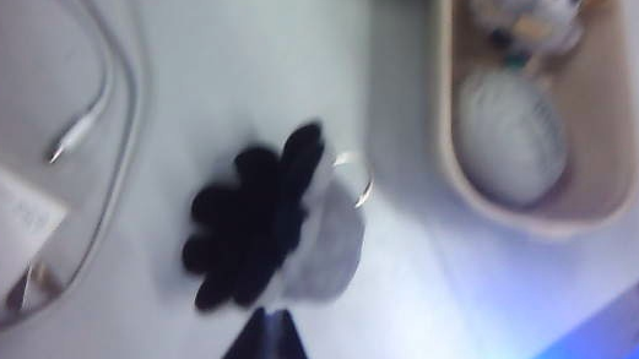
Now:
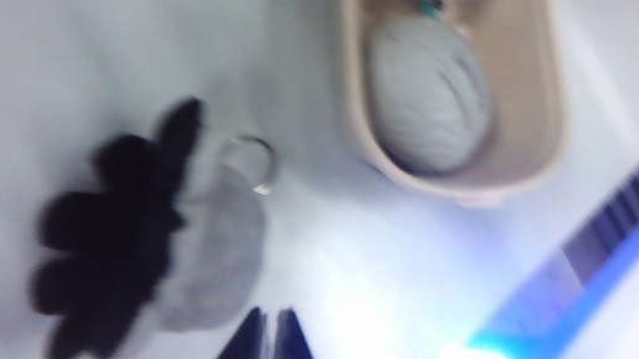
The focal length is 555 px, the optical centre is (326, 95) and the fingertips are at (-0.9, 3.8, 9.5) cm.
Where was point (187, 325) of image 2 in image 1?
[302, 295]
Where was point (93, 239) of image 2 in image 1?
[232, 222]
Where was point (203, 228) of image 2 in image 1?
[319, 224]
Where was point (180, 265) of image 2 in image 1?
[302, 248]
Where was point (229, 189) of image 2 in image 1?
[338, 197]
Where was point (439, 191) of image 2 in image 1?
[513, 223]
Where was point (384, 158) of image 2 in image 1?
[465, 187]
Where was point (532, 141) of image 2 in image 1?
[605, 186]
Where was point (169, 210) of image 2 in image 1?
[297, 205]
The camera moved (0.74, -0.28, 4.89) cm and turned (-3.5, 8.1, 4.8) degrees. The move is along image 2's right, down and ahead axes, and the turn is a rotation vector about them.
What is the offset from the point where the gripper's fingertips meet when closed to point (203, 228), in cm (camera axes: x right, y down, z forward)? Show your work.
Same point in image 1: (319, 224)
Lens distortion: small
Without the rotation = (319, 224) rotated by (3.5, -8.1, -4.8) degrees = (250, 193)
Shift in x = 250 - 203 = 47 px
Pixels from centre = 250 - 326 = -76 px
Depth = (focal length · move right - pixels from centre · move ahead) / shift = (555 · 0.74 - (-76) · 4.89) / 47 = (410.7 - (-371.64)) / 47 = 782.34 / 47 = 16.6 cm
Right of the camera = (x - centre x) · depth / focal length = (203 - 326) · 16.6 / 555 = -3.7 cm
Down from the camera = (y - centre y) · depth / focal length = (228 - 95) · 16.6 / 555 = 4.0 cm
Offset = (right, down, depth) - fingertips = (-3.7, 4.0, 16.6) - (-0.9, 3.8, 9.5) = (-2.8, 0.2, 7.1) cm
Between the fingers? no
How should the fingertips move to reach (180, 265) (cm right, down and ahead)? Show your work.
Same point in image 1: (302, 248)
Lens distortion: small
Without the rotation = (302, 248) rotated by (3.5, -8.1, -4.8) degrees = (235, 219)
Shift in x = 235 - 180 = 55 px
Pixels from centre = 235 - 326 = -91 px
Depth = (focal length · move right - pixels from centre · move ahead) / shift = (555 · 0.74 - (-91) · 4.89) / 55 = (410.7 - (-444.99)) / 55 = 855.69 / 55 = 15.6 cm
Right of the camera = (x - centre x) · depth / focal length = (180 - 326) · 15.6 / 555 = -4.1 cm
Down from the camera = (y - centre y) · depth / focal length = (265 - 95) · 15.6 / 555 = 4.8 cm
Offset = (right, down, depth) - fingertips = (-4.1, 4.8, 15.6) - (-0.9, 3.8, 9.5) = (-3.2, 1.0, 6.1) cm
Between the fingers? no
